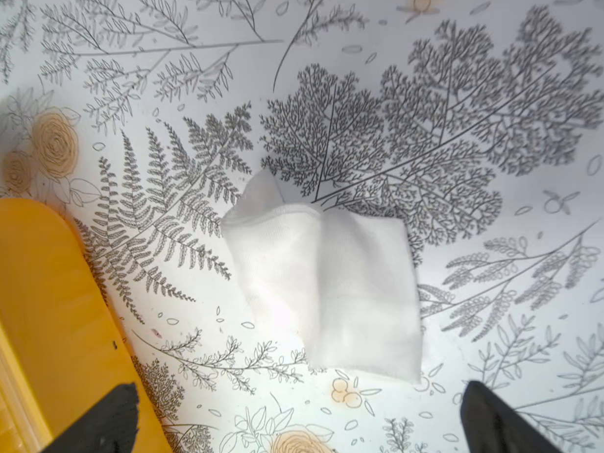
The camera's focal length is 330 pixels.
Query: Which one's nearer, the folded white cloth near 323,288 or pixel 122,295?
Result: Measured from the camera, the closer of the folded white cloth near 323,288 and pixel 122,295 is the folded white cloth near 323,288.
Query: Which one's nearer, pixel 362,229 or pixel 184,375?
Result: Measured from the camera, the closer of pixel 362,229 and pixel 184,375 is pixel 362,229.
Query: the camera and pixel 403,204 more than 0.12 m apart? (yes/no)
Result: yes
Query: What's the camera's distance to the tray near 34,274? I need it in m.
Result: The distance from the camera to the tray near 34,274 is 0.170 m.
